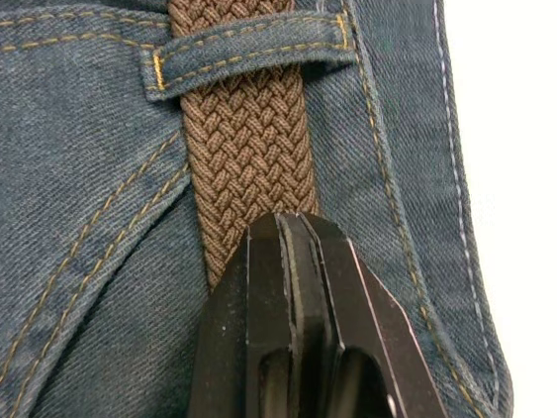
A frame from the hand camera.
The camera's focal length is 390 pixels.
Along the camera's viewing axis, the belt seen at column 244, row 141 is 3.6 inches out.
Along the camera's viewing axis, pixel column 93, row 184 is 3.3 inches out.
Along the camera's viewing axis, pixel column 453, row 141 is 4.0 inches out.
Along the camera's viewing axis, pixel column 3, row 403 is 2.9 inches out.
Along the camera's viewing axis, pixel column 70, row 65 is 3.4 inches out.
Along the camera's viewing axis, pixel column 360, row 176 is 3.9 inches out.
